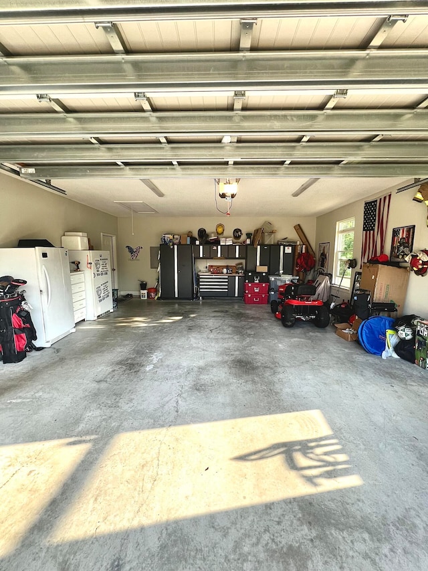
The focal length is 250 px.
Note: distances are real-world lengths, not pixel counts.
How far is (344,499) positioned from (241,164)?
364 centimetres

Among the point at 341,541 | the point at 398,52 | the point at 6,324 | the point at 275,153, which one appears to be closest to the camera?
the point at 341,541

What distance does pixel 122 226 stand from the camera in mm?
8555

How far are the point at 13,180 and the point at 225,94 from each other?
4.10m

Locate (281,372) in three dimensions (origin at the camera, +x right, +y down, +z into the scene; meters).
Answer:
(0.88, 1.13, 3.23)

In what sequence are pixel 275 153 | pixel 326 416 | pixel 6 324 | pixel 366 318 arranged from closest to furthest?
pixel 326 416, pixel 275 153, pixel 6 324, pixel 366 318

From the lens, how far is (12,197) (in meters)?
4.13

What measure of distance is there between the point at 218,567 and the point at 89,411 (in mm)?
1746

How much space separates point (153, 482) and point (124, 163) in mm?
3774

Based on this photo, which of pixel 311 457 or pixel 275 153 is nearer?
pixel 311 457

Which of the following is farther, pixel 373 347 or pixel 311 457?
pixel 373 347

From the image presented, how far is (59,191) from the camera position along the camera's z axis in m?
4.77

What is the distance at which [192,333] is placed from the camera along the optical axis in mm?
4812

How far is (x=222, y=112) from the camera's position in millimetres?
2248

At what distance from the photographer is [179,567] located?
48.0 inches

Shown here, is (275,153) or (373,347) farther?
(373,347)

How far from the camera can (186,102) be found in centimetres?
218

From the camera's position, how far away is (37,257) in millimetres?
3840

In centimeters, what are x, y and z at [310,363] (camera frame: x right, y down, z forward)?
(136, 110, 349)

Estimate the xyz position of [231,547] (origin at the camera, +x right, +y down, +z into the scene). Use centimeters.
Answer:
(9, 137, 131)

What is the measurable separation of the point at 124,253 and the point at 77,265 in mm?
3139

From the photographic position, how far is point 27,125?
2359mm

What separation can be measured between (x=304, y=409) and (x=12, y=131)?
3.87 metres
